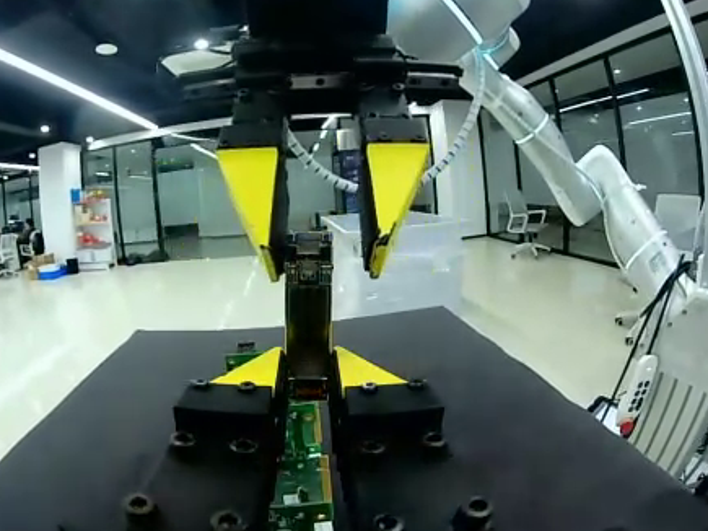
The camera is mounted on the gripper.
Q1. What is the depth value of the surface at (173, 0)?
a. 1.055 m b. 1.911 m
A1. b

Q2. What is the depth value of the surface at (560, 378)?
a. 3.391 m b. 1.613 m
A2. b

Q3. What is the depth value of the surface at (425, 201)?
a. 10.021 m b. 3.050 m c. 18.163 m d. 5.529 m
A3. d

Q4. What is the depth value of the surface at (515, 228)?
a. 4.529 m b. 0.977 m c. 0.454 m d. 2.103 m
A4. a

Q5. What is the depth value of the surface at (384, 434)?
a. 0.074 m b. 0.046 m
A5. a

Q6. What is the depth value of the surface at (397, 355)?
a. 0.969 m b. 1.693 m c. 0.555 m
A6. c

